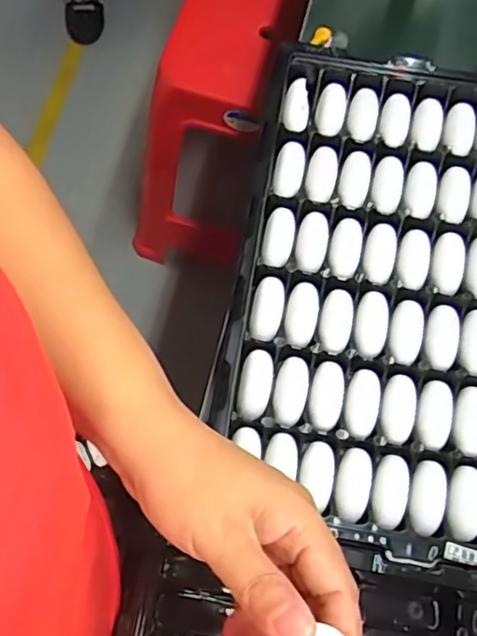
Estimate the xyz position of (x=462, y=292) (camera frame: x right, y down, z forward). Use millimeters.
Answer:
(197, -18, 580)

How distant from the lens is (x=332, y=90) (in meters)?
0.657

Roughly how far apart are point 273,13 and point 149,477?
100.7 cm

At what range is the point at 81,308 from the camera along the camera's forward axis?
0.297 meters

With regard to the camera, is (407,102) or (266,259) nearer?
(266,259)

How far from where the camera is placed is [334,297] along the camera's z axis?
22.72 inches

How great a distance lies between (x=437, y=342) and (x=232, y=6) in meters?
0.788

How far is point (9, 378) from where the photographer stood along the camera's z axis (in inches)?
7.65

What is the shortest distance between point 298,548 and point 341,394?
289 mm

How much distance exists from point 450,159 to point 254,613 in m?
0.513

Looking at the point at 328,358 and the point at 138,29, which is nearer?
the point at 328,358

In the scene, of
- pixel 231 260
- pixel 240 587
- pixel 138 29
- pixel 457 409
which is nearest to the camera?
pixel 240 587

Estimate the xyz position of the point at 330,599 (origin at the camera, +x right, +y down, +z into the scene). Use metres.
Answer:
(0.040, 0.121, 0.254)

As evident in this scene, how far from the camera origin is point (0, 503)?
0.175 m

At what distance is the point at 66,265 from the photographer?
31.6 centimetres

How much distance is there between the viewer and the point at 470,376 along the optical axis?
21.68 inches

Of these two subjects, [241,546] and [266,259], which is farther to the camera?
[266,259]

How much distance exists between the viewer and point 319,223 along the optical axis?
1.982ft

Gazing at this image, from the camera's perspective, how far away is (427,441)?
0.525m

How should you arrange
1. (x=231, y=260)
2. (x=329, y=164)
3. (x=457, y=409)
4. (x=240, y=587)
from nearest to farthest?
1. (x=240, y=587)
2. (x=457, y=409)
3. (x=329, y=164)
4. (x=231, y=260)

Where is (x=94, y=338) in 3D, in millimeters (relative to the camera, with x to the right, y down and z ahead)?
(-67, 10, 290)

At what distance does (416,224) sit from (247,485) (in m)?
0.402

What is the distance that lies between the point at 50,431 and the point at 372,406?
0.381m
